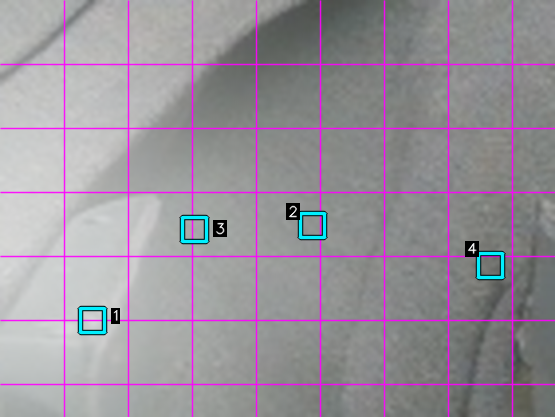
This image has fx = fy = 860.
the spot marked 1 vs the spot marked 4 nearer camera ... The spot marked 1.
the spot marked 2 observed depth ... 136 millimeters.
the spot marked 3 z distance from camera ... 143 millimeters.
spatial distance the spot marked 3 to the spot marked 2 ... 21 millimeters.
